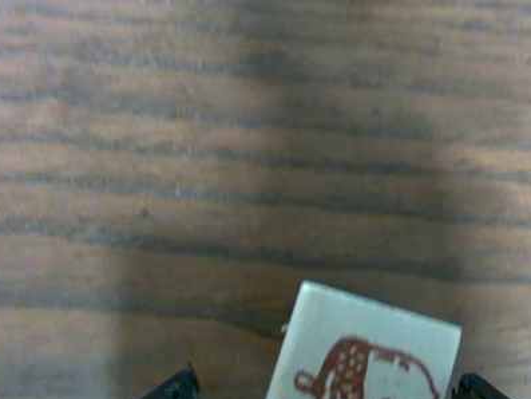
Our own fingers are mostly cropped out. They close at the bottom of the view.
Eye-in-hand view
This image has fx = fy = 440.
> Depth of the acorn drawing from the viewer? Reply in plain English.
The acorn drawing appears at a camera distance of 0.077 m.
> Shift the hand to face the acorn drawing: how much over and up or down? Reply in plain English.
For a straight-on approach to the acorn drawing, shift the end effector 0.009 m right and 0.015 m up.
